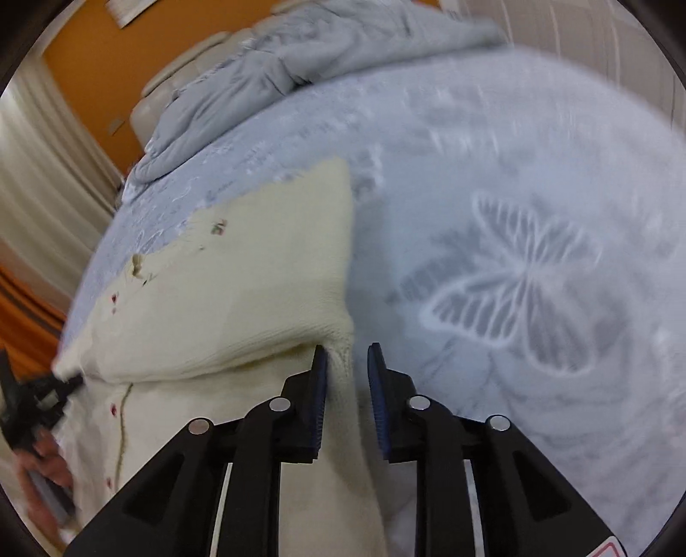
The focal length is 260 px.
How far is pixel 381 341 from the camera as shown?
16.4cm

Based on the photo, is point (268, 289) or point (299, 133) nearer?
point (268, 289)

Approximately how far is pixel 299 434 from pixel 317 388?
2.3cm

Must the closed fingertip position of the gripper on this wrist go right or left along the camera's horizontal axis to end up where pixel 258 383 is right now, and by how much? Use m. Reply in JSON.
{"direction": "left", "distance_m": 0.056}

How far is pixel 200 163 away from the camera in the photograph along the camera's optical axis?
54.0 centimetres

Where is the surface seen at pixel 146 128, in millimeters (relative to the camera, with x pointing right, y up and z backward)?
(-1179, 952, -1032)

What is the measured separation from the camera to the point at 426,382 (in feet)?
0.46

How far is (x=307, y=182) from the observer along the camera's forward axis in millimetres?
237

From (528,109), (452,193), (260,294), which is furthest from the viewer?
(528,109)

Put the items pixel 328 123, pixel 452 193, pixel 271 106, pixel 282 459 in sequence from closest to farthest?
pixel 282 459, pixel 452 193, pixel 328 123, pixel 271 106

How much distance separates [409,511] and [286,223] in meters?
0.22

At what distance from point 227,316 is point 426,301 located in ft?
0.44

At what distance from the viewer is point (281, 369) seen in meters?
0.16

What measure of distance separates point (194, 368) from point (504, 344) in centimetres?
20.0

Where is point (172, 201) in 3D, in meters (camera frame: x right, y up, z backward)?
(-0.373, 0.189, -0.467)

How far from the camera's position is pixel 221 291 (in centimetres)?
18.5

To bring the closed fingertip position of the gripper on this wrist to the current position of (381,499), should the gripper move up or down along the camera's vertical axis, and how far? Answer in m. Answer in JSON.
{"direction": "down", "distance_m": 0.079}

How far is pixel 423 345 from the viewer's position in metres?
0.15

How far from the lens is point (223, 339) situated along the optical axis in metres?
0.15

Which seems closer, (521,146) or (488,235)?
(488,235)

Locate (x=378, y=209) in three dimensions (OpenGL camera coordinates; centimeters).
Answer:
(3.1, 7.0, -22.8)

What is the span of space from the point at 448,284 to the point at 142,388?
0.28 m

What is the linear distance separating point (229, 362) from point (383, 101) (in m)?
0.47

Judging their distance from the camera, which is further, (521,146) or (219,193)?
(219,193)

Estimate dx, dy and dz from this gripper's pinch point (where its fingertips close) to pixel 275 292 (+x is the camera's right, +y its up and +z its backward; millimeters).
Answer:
(-44, 34, -33)

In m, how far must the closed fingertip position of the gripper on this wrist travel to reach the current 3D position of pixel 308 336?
0.02

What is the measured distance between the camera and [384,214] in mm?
223
